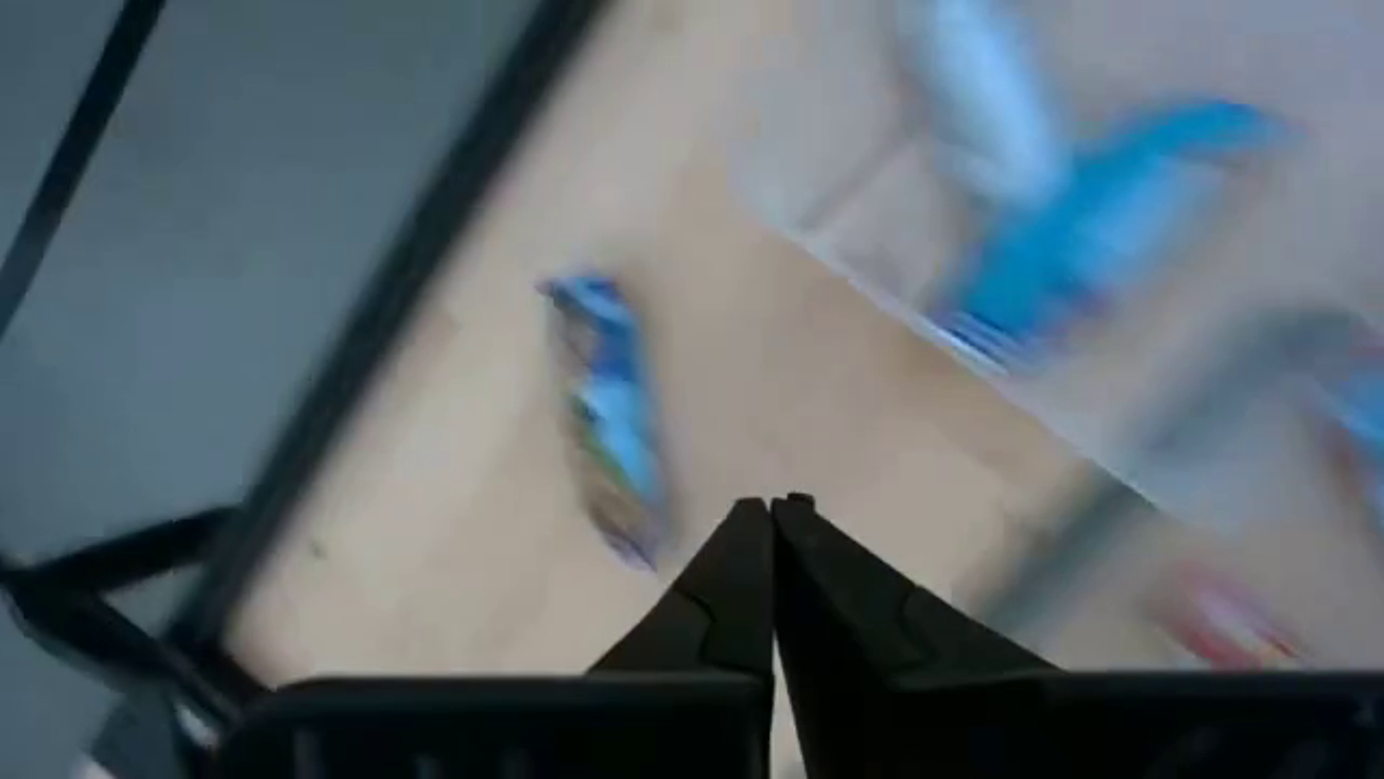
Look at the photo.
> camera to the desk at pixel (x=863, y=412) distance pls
approximately 29.1 centimeters
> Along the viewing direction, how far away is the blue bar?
approximately 31.1 centimeters
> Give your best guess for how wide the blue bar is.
approximately 3.9 centimeters
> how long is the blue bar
approximately 13.3 centimeters
